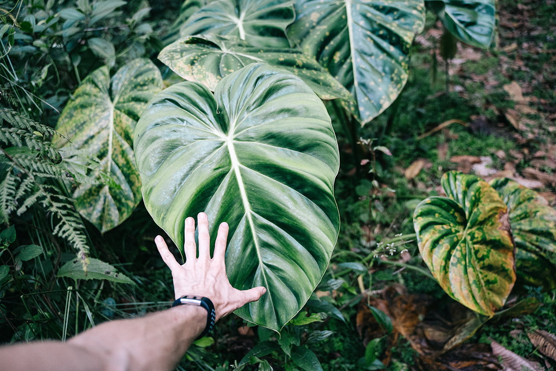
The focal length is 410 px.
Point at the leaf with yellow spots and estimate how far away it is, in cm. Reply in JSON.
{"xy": [240, 55], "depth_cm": 84.3}
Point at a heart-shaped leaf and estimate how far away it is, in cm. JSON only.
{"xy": [247, 180], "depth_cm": 62.9}
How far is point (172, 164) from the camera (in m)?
0.65
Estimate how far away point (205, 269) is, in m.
0.56
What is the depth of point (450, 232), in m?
0.74
